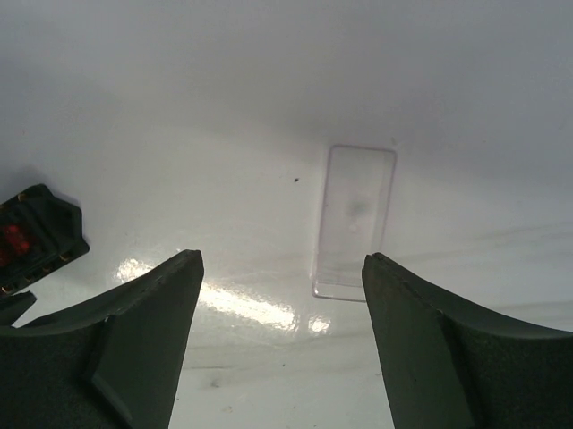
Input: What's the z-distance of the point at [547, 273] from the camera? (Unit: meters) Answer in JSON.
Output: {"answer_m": 0.226}
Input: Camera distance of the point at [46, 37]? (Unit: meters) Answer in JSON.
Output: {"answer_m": 0.200}
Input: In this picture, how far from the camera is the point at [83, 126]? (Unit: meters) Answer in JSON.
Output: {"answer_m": 0.212}
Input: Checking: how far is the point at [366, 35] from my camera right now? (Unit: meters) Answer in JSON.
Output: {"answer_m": 0.191}
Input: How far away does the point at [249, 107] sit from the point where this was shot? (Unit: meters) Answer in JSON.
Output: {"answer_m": 0.205}
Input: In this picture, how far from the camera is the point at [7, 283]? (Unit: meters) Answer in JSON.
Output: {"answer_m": 0.218}
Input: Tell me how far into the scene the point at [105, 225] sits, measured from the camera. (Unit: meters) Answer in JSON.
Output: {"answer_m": 0.228}
